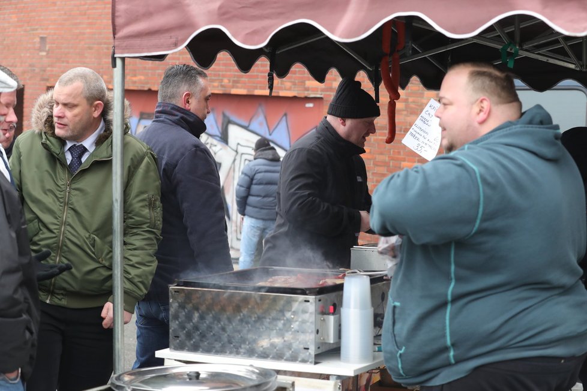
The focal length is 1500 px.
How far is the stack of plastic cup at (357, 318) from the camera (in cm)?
572.7
